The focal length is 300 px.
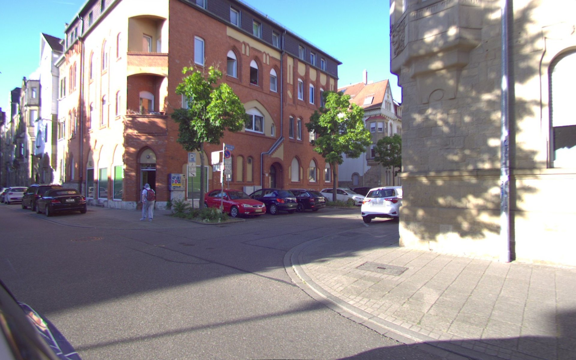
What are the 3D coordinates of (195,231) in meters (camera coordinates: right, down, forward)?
(-3.48, 2.00, 11.85)

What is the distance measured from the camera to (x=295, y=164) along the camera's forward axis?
2754 cm

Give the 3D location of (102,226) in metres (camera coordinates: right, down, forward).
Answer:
(-7.21, 1.85, 11.90)

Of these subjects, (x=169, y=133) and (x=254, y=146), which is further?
(x=254, y=146)

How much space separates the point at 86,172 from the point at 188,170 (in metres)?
12.6

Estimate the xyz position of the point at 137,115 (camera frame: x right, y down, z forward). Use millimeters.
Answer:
(-8961, -3820, 18422)

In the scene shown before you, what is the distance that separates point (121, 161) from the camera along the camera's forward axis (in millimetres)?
18960

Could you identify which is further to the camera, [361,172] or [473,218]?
[361,172]

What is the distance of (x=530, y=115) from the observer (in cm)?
557

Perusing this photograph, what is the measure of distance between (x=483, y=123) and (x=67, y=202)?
59.0 ft

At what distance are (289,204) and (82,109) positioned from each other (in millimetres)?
19130

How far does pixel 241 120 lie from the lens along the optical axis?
1636 cm

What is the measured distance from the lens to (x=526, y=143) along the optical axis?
5624 mm

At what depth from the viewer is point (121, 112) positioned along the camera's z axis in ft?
65.1

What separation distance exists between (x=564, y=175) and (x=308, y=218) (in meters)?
13.0

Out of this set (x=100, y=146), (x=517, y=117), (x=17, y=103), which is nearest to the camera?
(x=517, y=117)

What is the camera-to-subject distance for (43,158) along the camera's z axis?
105ft

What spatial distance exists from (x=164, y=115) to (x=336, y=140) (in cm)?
1204

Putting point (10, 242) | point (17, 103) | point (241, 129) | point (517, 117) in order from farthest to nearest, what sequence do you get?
point (17, 103) → point (241, 129) → point (10, 242) → point (517, 117)

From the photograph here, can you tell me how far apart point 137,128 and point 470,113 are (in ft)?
57.9

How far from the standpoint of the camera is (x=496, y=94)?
5.91m

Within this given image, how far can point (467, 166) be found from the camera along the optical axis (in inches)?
246

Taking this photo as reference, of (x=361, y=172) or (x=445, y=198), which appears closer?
(x=445, y=198)
